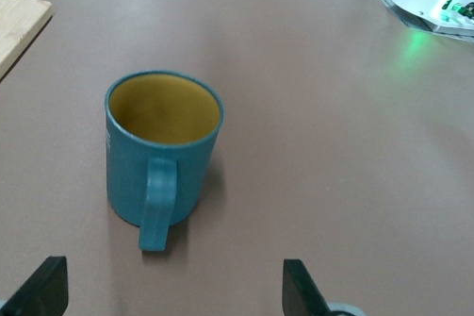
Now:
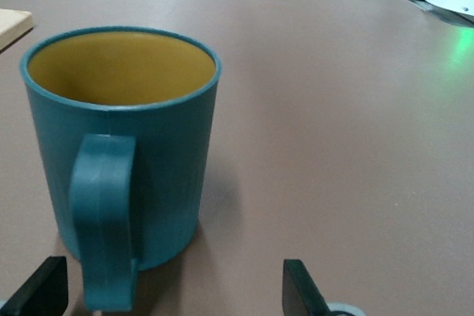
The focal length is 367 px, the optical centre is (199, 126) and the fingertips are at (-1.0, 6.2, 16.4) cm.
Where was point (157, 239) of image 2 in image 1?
[177, 210]
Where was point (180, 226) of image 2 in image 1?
[190, 201]
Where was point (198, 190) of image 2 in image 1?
[202, 181]
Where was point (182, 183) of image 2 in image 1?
[196, 178]
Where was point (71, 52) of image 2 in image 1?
[131, 90]
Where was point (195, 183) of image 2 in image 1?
[201, 178]
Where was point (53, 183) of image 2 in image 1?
[117, 178]
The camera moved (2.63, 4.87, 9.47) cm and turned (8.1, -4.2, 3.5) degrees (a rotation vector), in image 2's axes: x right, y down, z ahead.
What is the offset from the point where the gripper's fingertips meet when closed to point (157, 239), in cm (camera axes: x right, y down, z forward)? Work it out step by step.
Match in image 1: (177, 210)
Lens distortion: small
With the camera's turn undone = (177, 210) rotated by (-8.1, 4.2, -3.5) degrees = (211, 267)
Shift in x = 211 - 157 = 54 px
Pixels from centre = 211 - 199 = 12 px
Depth = (focal length · move right - pixels from centre · move ahead) / shift = (367 · 2.63 - 12 · 9.47) / 54 = (965.21 - 113.64) / 54 = 851.57 / 54 = 15.8 cm
Right of the camera = (x - centre x) · depth / focal length = (157 - 199) · 15.8 / 367 = -1.8 cm
Down from the camera = (y - centre y) · depth / focal length = (239 - 126) · 15.8 / 367 = 4.9 cm
Offset = (right, down, depth) - fingertips = (-1.8, 4.9, 15.8) - (-1.0, 6.2, 16.4) = (-0.8, -1.3, -0.6) cm
Would the fingertips close on that exact spot? maybe
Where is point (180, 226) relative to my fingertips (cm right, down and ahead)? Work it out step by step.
Match in image 1: (190, 201)
Lens distortion: small
With the camera's turn undone = (190, 201) rotated by (-8.1, 4.2, -3.5) degrees = (224, 257)
Shift in x = 224 - 180 = 44 px
Pixels from centre = 224 - 199 = 25 px
Depth = (focal length · move right - pixels from centre · move ahead) / shift = (367 · 2.63 - 25 · 9.47) / 44 = (965.21 - 236.75) / 44 = 728.46 / 44 = 16.6 cm
Right of the camera = (x - centre x) · depth / focal length = (180 - 199) · 16.6 / 367 = -0.9 cm
Down from the camera = (y - centre y) · depth / focal length = (226 - 126) · 16.6 / 367 = 4.5 cm
Offset = (right, down, depth) - fingertips = (-0.9, 4.5, 16.6) - (-1.0, 6.2, 16.4) = (0.1, -1.7, 0.2) cm
Would the fingertips close on that exact spot? maybe
